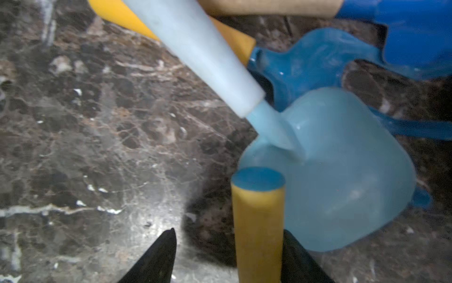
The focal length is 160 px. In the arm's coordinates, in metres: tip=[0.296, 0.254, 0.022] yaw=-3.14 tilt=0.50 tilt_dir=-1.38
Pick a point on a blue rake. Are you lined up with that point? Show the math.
Blue rake: at (306, 63)
Where the gripper would land: (226, 227)
Gap right in the image ≈ 0.047 m
Gap up in the image ≈ 0.096 m
Image right, in the arm's axes = (cos(yaw), sin(yaw)) = (cos(-3.14), sin(-3.14)) = (-1.000, -0.002)
Image up, in the arm's axes = (-sin(yaw), cos(yaw)) = (0.002, -1.000)
Move = gap right × image right + gap up × image up = 0.047 × (-1.000, -0.002) + 0.096 × (0.002, -1.000) = (-0.047, -0.096) m
Target = tip + move = (0.296, 0.254) + (-0.047, -0.096) = (0.249, 0.158) m
Length of the move = √((-0.047)² + (-0.096)²) = 0.107 m
Lined up (within 0.02 m)? 0.107 ≥ 0.02, so no
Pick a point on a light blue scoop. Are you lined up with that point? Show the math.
Light blue scoop: at (342, 171)
Where the gripper would land: (226, 227)
Gap right in the image ≈ 0.065 m
Gap up in the image ≈ 0.038 m
Image right, in the arm's axes = (cos(yaw), sin(yaw)) = (cos(-3.14), sin(-3.14)) = (-1.000, -0.002)
Image up, in the arm's axes = (-sin(yaw), cos(yaw)) = (0.002, -1.000)
Move = gap right × image right + gap up × image up = 0.065 × (-1.000, -0.002) + 0.038 × (0.002, -1.000) = (-0.065, -0.038) m
Target = tip + move = (0.296, 0.254) + (-0.065, -0.038) = (0.231, 0.216) m
Length of the move = √((-0.065)² + (-0.038)²) = 0.075 m
Lined up (within 0.02 m)? 0.075 ≥ 0.02, so no
